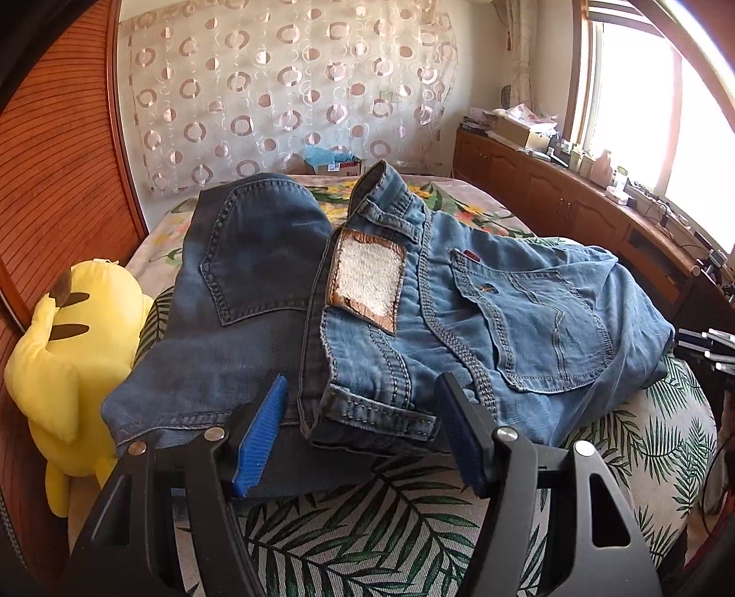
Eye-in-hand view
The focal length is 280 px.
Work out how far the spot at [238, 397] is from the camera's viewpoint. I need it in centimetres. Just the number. 13
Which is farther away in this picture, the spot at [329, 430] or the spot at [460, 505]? spot at [460, 505]
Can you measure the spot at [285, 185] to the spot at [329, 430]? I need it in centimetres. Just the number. 21
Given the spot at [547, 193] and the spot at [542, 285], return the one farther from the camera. spot at [547, 193]
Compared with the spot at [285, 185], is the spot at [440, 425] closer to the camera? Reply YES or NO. YES
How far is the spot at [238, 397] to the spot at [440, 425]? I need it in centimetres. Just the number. 10
